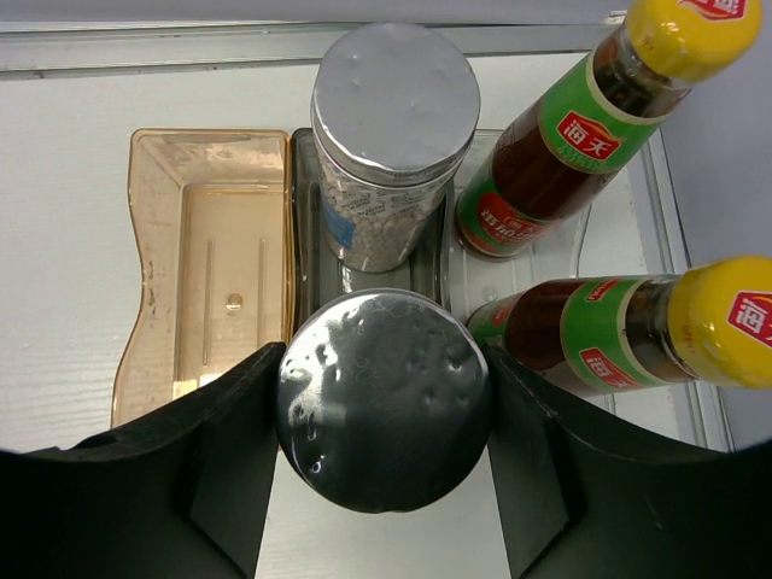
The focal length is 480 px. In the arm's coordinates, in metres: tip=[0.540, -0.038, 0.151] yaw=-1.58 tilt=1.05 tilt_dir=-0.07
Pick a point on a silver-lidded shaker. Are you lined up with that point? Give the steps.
Silver-lidded shaker: pixel (384, 399)
Going straight down, the gripper lands at: (381, 354)
Offset right in the picture ≈ -0.002 m
Offset up in the picture ≈ -0.013 m
Picture right, in the arm's axes = (cos(yaw), sin(yaw)) = (cos(-1.58), sin(-1.58)) = (-0.009, -1.000)
Picture up, in the arm's axes = (-sin(yaw), cos(yaw)) = (1.000, -0.009)
Move = offset right × picture right + offset up × picture up = -0.002 × (-0.009, -1.000) + (-0.013) × (1.000, -0.009) = (-0.013, 0.002) m
New position = tip + move = (0.540, -0.038) + (-0.013, 0.002) = (0.527, -0.036) m
Distance to move = √((-0.013)² + 0.002²) = 0.013 m
Lined up (within 0.02 m)? 0.013 < 0.02, so yes
